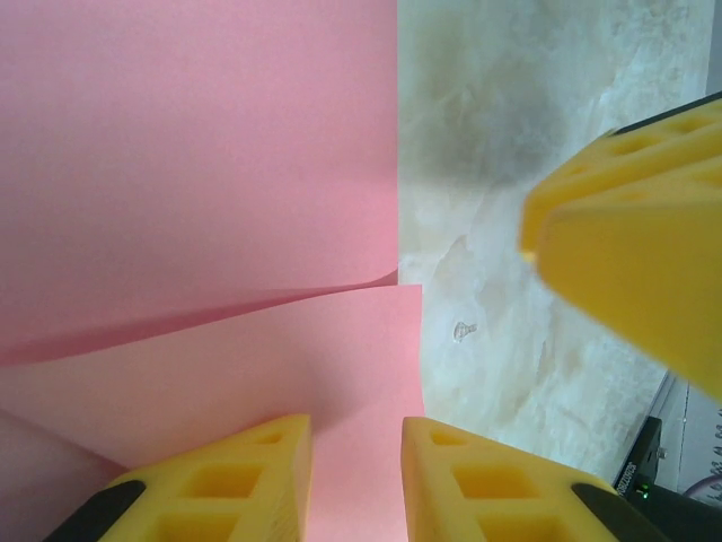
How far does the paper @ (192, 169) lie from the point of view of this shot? Approximately 2.9 in
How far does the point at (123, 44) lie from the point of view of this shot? Approximately 2.5 in
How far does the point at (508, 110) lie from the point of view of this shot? Approximately 5.8 in
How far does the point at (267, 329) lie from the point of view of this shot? Approximately 3.5 in
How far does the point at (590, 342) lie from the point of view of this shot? Approximately 9.7 in
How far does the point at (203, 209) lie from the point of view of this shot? Approximately 3.0 in
